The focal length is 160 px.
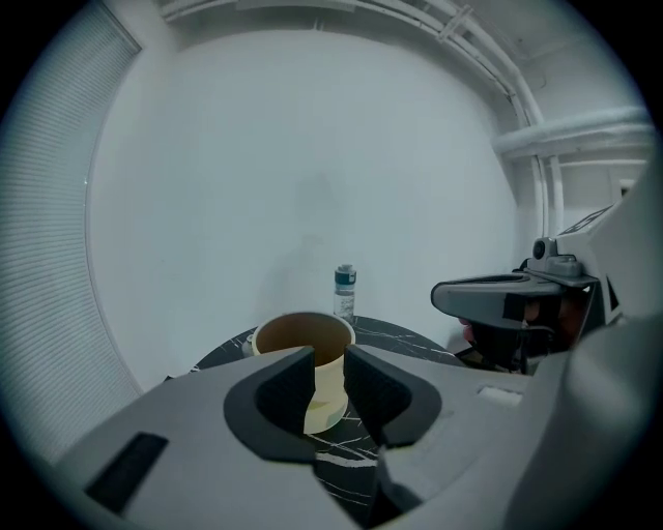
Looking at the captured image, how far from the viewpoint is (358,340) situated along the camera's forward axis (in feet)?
1.704

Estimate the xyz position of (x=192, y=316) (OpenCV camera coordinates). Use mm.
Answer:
(-713, 261, 630)

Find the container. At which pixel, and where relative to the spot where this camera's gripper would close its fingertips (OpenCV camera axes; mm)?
[304, 334], offset (-70, 109, 237)

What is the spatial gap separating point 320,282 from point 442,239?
79.5 cm

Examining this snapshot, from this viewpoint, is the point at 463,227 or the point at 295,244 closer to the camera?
the point at 295,244

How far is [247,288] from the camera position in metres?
0.691

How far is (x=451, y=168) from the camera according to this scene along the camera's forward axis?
0.779 m

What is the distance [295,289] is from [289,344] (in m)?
0.418

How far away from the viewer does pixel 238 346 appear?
447 millimetres

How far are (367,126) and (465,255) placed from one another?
104.2 centimetres

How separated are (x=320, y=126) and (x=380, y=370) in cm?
93.5

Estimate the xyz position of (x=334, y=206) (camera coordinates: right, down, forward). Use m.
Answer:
(0.017, -0.283, 0.716)

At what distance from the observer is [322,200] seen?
2.298 feet

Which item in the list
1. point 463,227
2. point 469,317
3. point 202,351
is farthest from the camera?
point 463,227

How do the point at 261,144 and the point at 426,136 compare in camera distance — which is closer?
the point at 261,144

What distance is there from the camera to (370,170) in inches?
28.00

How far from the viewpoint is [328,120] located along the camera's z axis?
62.5 cm

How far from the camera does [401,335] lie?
53.3cm
